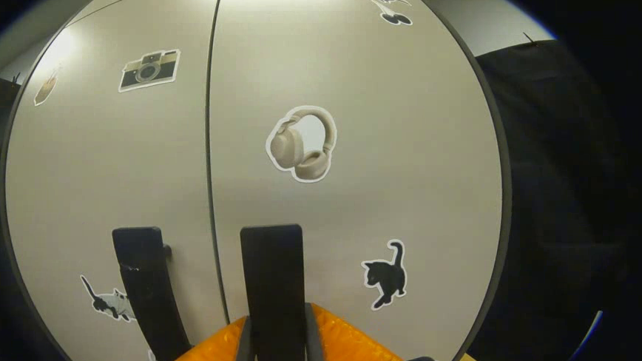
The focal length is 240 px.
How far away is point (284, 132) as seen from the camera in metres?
0.15

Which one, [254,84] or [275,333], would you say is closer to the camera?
[275,333]

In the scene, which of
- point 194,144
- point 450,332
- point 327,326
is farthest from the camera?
point 450,332

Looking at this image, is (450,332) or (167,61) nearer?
(167,61)

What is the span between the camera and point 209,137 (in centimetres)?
14.0

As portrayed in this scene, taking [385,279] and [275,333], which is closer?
[275,333]

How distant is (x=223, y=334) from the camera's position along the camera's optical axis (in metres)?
0.09

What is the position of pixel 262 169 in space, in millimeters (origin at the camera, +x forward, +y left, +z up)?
(147, 37, 9)

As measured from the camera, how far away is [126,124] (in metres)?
0.13

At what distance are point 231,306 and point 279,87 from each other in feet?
0.58

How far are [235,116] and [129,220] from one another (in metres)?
0.11

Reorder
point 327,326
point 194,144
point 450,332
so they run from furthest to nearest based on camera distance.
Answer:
point 450,332 → point 194,144 → point 327,326

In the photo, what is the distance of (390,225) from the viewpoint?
0.17 m

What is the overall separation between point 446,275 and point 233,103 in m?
0.23

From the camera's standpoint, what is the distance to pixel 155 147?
13.1 cm

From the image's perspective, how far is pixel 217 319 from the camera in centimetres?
13.1

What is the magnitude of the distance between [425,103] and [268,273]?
189 mm

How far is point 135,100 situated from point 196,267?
0.15 meters

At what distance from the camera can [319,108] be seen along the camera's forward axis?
6.22 inches

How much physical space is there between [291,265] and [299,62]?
0.16 m

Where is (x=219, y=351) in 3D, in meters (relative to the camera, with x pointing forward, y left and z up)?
(0.075, 0.044, -0.091)

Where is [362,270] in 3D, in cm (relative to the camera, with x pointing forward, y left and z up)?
(16.0, -3.3, -7.2)

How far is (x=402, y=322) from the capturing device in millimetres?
168
